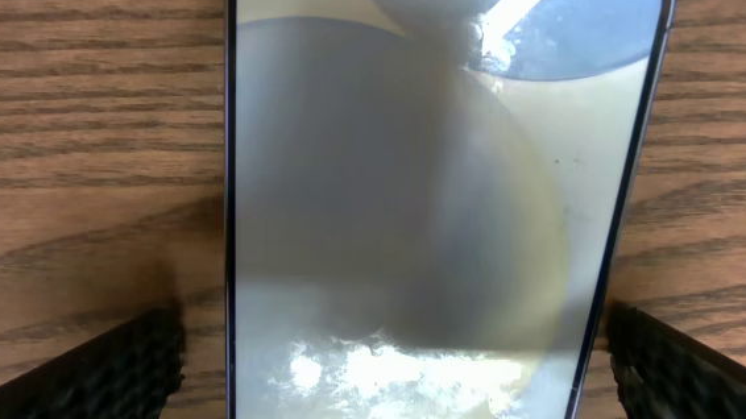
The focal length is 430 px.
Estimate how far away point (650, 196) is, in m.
0.089
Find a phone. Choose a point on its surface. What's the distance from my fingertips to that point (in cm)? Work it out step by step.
Where the fingertips would meet: at (380, 334), depth ≈ 9.5 cm
Phone: at (443, 67), depth ≈ 7.4 cm
Forward = object depth − fingertip depth = 7.4 − 9.5 = -2.1 cm
Right of the fingertips ≈ 1.1 cm
Down from the fingertips ≈ -5.4 cm
Distance = √(forward² + right² + down²) = √((-2.1)² + 1.1² + (-5.4)²) = 5.9 cm
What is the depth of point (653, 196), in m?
0.089
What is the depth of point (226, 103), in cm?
7.9
